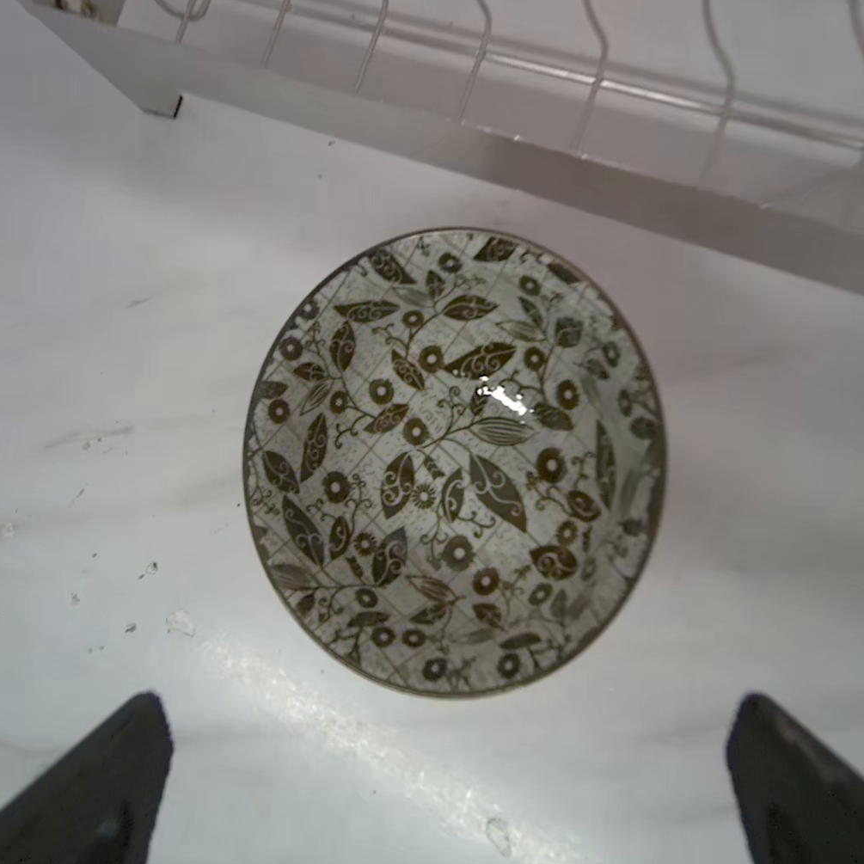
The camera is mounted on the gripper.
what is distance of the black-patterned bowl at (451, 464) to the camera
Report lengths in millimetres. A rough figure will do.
204
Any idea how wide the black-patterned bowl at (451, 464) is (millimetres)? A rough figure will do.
117
